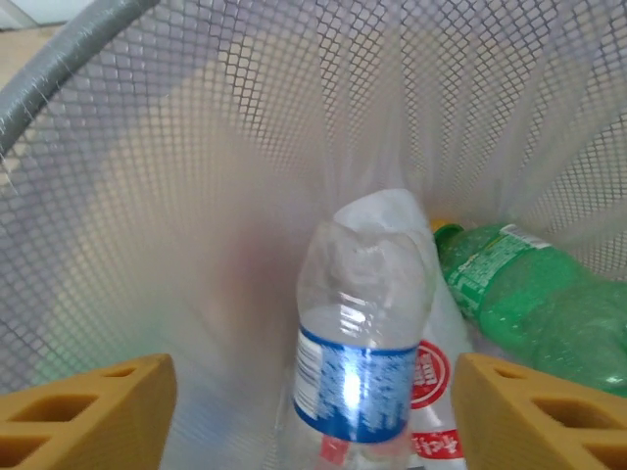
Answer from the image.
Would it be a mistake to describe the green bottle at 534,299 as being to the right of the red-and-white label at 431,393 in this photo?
No.
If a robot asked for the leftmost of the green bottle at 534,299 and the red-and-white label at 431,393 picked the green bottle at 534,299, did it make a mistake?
Yes.
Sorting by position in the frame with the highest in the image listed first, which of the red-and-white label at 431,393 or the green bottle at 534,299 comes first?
The green bottle.
